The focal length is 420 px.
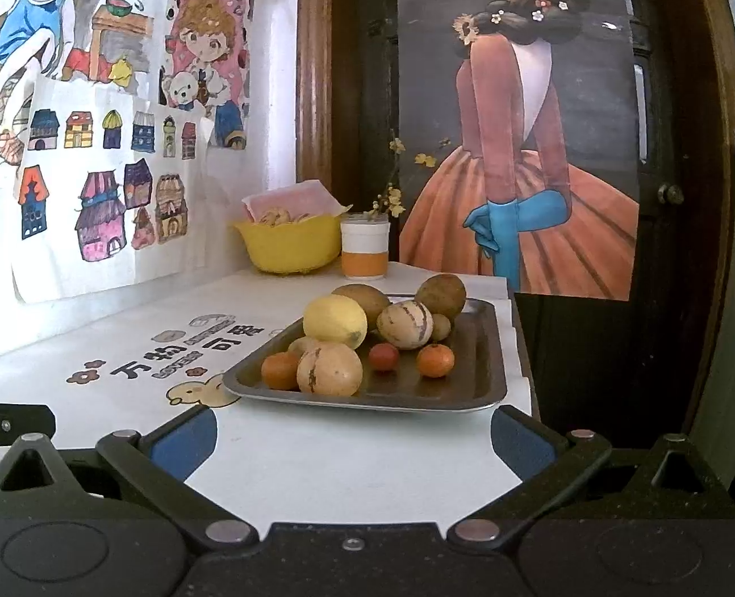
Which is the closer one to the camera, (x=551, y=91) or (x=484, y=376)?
(x=484, y=376)

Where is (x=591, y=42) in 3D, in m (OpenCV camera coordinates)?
(0.542, -0.617, 0.780)

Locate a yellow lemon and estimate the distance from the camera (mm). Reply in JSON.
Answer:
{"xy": [335, 321], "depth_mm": 363}

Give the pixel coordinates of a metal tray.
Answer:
(485, 369)

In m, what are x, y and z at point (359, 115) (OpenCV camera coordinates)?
(-0.016, -0.453, 0.985)

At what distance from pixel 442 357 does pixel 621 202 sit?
2.675ft

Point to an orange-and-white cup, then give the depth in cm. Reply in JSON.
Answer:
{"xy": [364, 247], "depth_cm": 68.5}

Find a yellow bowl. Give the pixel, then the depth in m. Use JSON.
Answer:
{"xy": [287, 247], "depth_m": 0.683}

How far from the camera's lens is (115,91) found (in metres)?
0.432

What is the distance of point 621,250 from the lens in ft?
2.908

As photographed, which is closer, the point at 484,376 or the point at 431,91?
the point at 484,376

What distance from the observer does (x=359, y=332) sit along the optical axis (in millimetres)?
365

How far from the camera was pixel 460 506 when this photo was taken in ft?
0.609

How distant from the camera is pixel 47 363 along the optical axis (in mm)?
321

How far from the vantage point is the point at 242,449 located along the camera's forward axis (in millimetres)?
232

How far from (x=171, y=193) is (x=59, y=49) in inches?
11.17

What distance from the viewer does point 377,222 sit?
0.683 metres

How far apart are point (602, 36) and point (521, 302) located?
0.711 metres

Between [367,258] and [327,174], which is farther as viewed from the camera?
[327,174]

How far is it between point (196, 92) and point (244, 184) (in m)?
0.219

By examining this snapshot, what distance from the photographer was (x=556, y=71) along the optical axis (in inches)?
32.58
